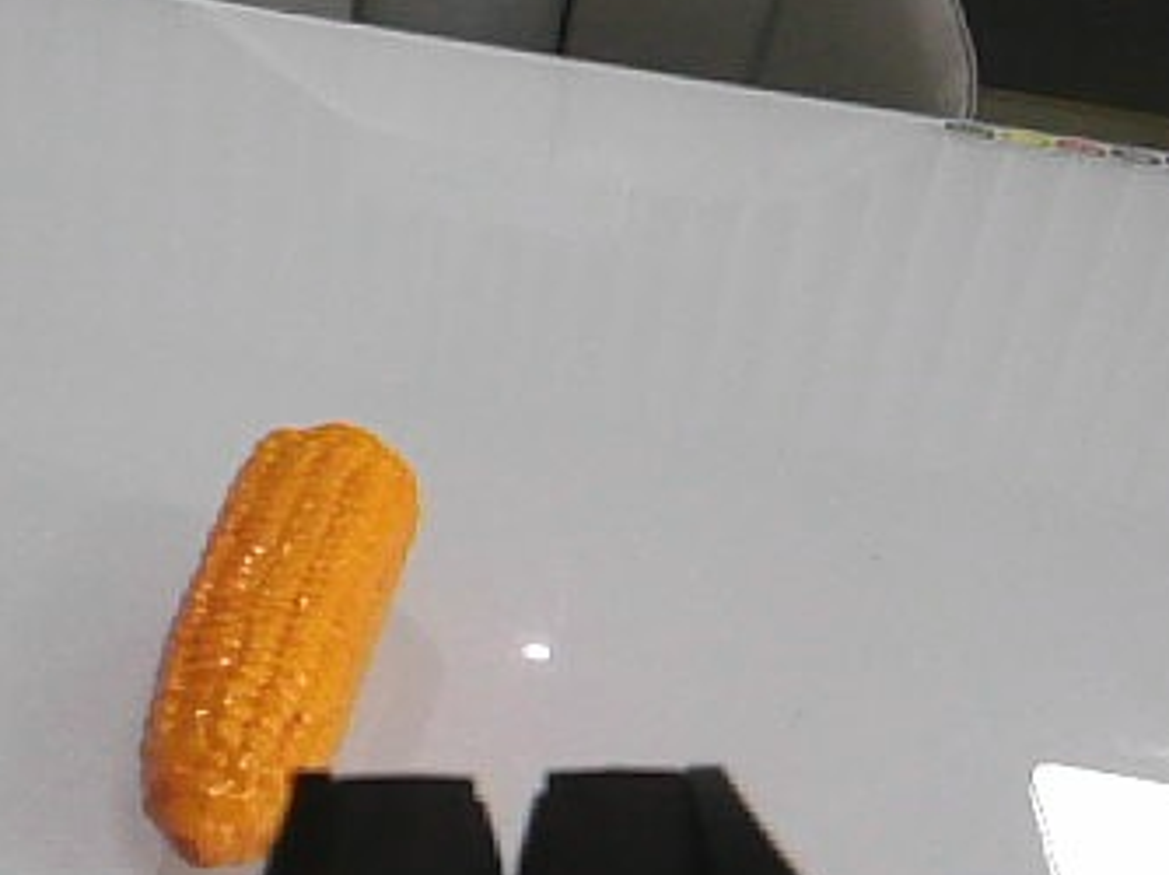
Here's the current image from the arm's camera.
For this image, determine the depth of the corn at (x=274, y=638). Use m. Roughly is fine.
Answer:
about 0.36 m
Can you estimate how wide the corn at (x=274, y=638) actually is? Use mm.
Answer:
about 42 mm
